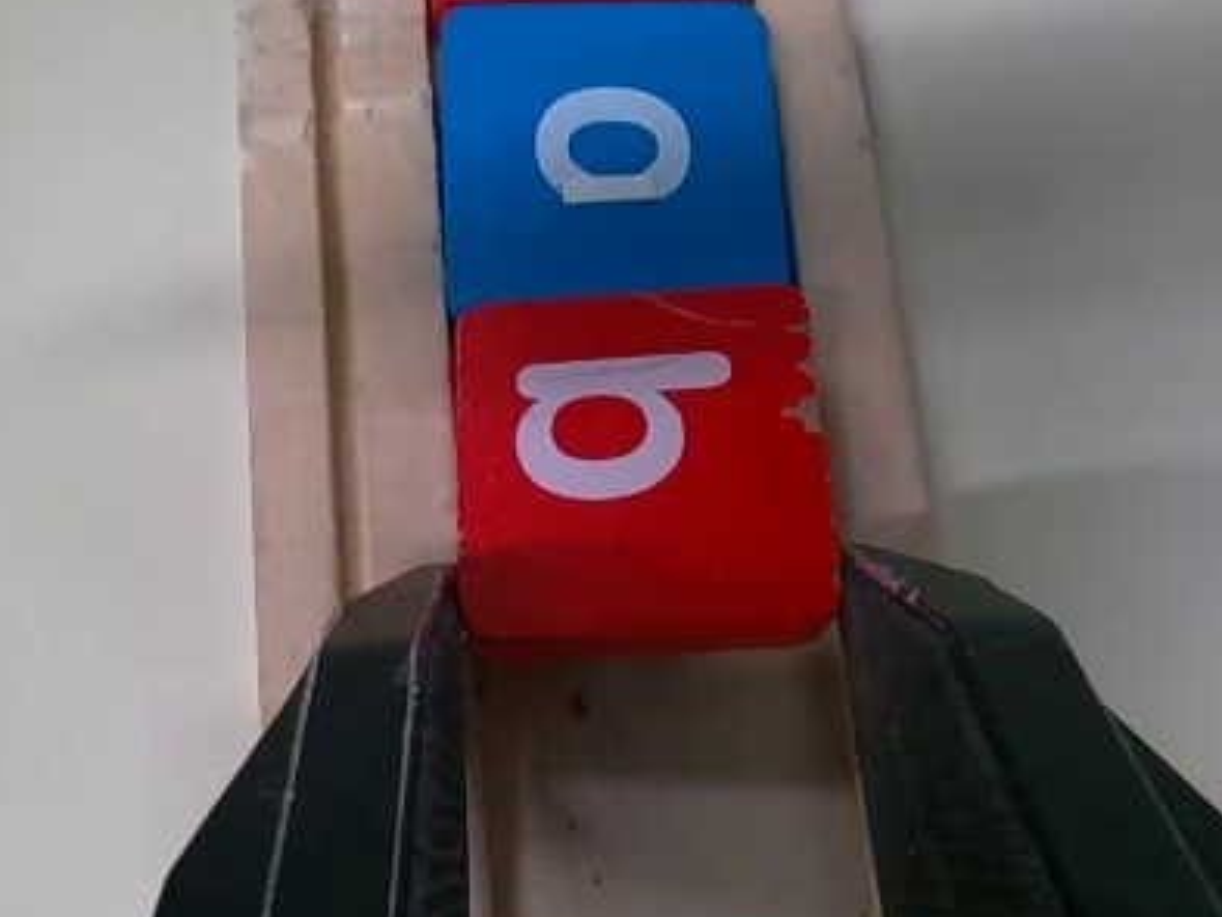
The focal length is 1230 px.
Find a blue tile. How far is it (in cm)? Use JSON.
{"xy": [632, 107], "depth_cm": 12.2}
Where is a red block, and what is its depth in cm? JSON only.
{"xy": [638, 446], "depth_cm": 10.0}
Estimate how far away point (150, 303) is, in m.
0.129
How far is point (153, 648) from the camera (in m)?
0.120
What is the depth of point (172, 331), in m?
0.128
